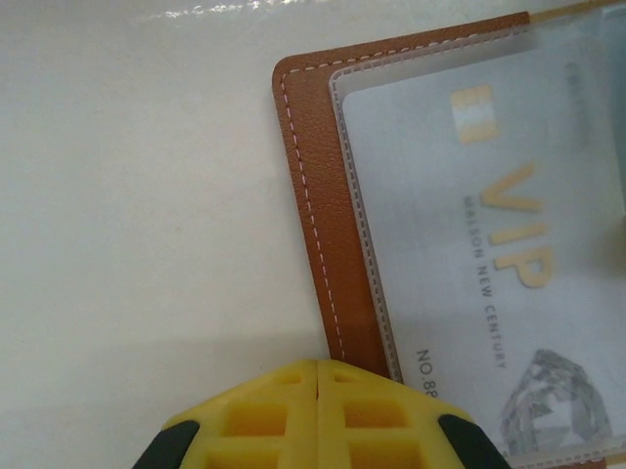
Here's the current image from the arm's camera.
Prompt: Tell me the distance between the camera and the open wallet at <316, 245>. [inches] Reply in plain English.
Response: The image puts the open wallet at <316, 245> at a depth of 3.3 inches.

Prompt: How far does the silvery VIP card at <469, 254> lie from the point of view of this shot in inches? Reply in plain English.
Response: The silvery VIP card at <469, 254> sits 3.3 inches from the camera.

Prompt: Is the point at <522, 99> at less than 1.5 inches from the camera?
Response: nope

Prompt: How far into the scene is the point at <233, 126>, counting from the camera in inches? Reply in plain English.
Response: The image puts the point at <233, 126> at a depth of 3.3 inches.

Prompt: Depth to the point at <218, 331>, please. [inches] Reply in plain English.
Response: The point at <218, 331> has a depth from the camera of 3.5 inches.

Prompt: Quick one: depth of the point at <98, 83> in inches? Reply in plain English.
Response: The camera sees the point at <98, 83> at a depth of 3.3 inches.

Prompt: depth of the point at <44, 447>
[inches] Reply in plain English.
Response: From the lens, the point at <44, 447> is about 3.7 inches away.

